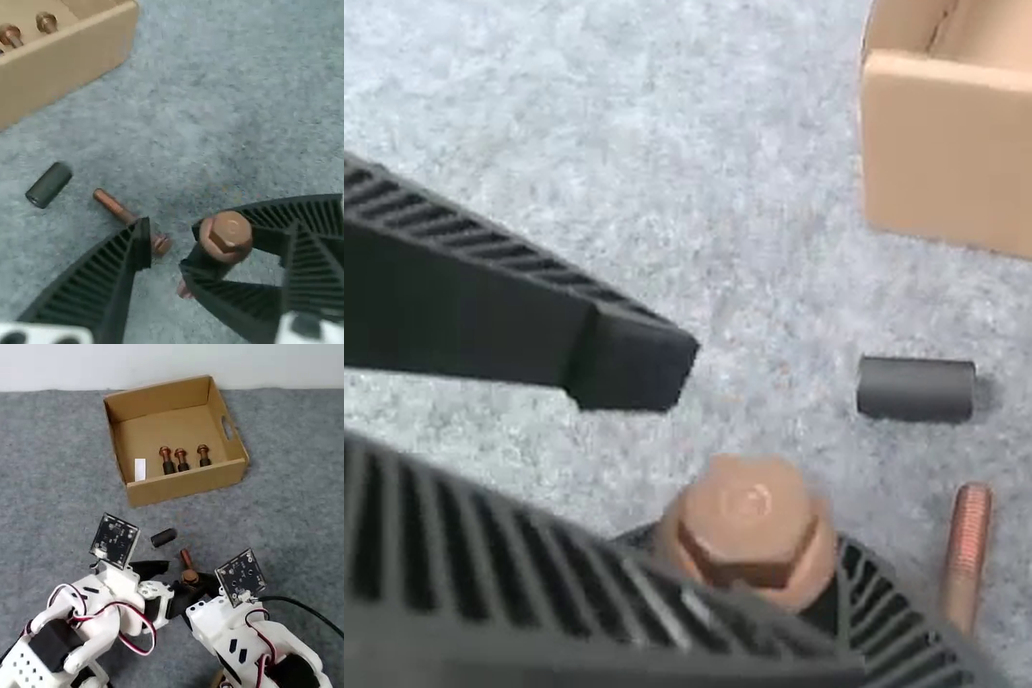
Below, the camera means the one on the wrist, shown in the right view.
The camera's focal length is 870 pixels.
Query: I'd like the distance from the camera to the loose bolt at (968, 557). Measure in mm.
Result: 224 mm
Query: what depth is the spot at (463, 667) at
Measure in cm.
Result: 6.9 cm
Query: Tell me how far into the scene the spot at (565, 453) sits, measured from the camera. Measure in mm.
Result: 275 mm
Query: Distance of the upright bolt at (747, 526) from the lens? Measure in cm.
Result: 11.2 cm
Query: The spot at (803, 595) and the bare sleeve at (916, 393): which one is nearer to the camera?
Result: the spot at (803, 595)
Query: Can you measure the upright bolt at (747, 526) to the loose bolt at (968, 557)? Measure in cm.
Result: 13.4 cm
